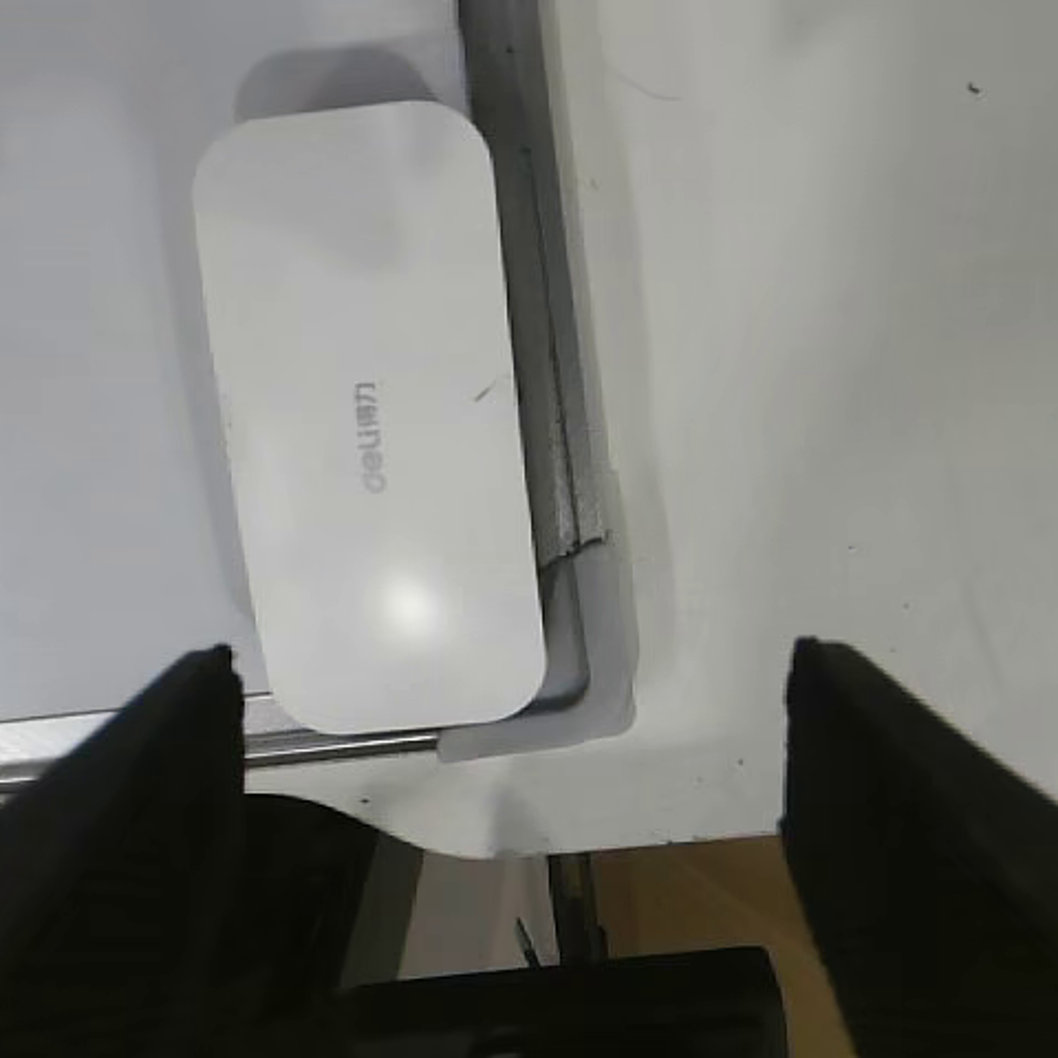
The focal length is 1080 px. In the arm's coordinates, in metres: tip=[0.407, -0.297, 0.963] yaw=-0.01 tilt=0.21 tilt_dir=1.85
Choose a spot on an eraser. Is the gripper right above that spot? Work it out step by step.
Eraser: at (371, 503)
Going straight down, the gripper lands at: (529, 498)
Error right in the picture ≈ -0.033 m
Error up in the picture ≈ -0.001 m
Picture right, in the arm's axes = (cos(yaw), sin(yaw)) = (cos(-0.01), sin(-0.01)) = (1.000, -0.010)
Picture up, in the arm's axes = (-sin(yaw), cos(yaw)) = (0.010, 1.000)
Move = error right × picture right + error up × picture up = -0.033 × (1.000, -0.010) + (-0.001) × (0.010, 1.000) = (-0.033, -0.001) m
Target = tip + move = (0.407, -0.297) + (-0.033, -0.001) = (0.374, -0.298) m
Length of the move = √((-0.033)² + (-0.001)²) = 0.033 m
Lined up (within 0.02 m)? 0.033 ≥ 0.02, so no
